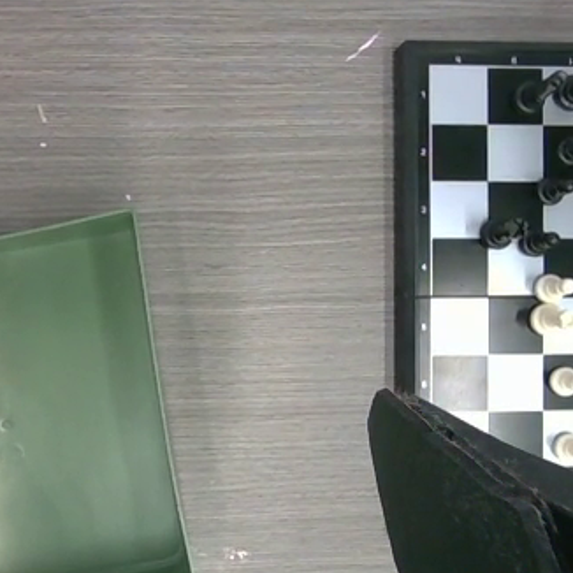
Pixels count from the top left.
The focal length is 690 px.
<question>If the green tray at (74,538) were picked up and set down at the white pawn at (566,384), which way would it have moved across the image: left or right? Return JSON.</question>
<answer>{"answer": "right"}</answer>
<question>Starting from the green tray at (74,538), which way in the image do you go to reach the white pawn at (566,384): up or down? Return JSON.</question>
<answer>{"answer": "up"}</answer>
